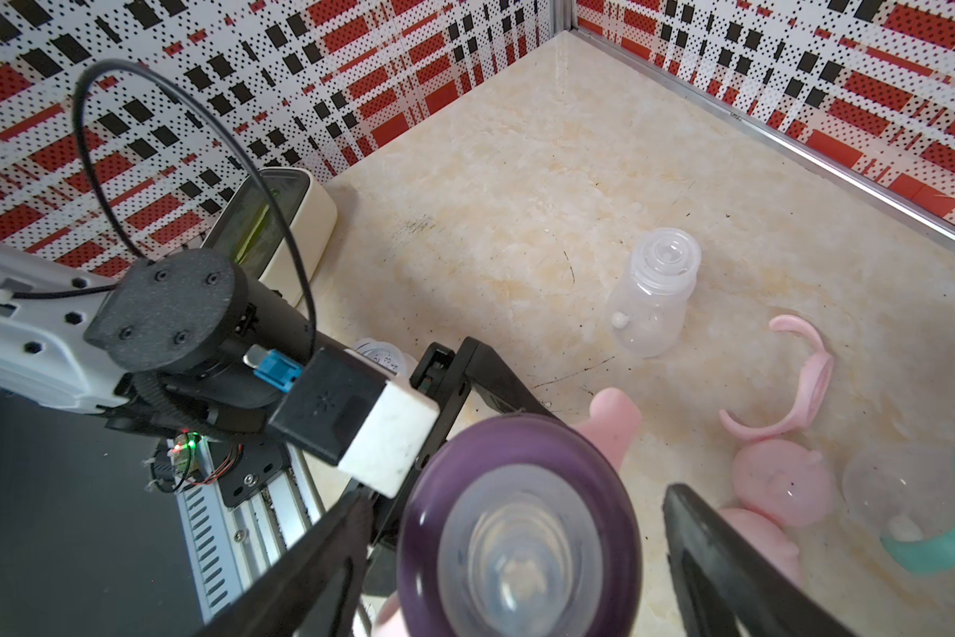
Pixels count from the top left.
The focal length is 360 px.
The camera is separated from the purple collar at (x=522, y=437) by 4 inches.
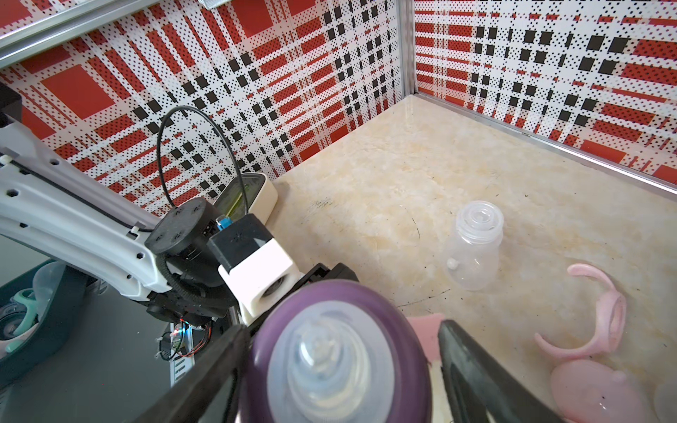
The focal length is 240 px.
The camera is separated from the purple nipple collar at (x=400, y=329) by 3 inches.
